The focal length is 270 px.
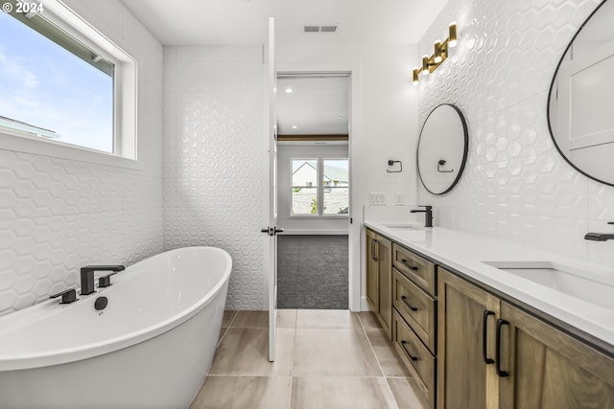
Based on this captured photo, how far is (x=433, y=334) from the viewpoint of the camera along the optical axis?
4.21 feet

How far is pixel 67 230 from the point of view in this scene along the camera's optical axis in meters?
1.58

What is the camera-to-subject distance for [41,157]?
1.42m

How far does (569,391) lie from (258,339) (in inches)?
76.1

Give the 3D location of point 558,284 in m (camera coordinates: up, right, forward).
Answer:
(-0.32, 1.00, 1.06)

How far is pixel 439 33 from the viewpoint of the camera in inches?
87.5

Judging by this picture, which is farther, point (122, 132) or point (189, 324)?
point (122, 132)

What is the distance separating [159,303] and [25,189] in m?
1.12

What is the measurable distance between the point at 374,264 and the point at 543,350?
166cm

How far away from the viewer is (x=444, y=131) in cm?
213

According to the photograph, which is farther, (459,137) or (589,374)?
(459,137)

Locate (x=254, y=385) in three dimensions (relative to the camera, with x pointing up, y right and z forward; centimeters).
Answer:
(-109, -31, 161)

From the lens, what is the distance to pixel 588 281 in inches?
37.5

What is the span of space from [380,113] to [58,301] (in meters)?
2.77

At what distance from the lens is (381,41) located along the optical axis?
2598 mm

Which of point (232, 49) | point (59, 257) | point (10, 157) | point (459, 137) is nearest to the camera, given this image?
point (10, 157)

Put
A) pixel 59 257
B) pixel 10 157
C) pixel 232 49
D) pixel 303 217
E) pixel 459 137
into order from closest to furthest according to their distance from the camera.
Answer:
pixel 10 157
pixel 59 257
pixel 459 137
pixel 232 49
pixel 303 217

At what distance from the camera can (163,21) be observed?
2301mm

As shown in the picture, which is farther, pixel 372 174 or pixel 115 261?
pixel 372 174

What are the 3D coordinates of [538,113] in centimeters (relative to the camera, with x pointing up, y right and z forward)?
(44, 111, 128)

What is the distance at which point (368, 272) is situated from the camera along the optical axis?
2.57 m

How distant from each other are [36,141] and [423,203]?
109 inches

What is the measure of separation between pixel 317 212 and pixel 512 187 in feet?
21.6
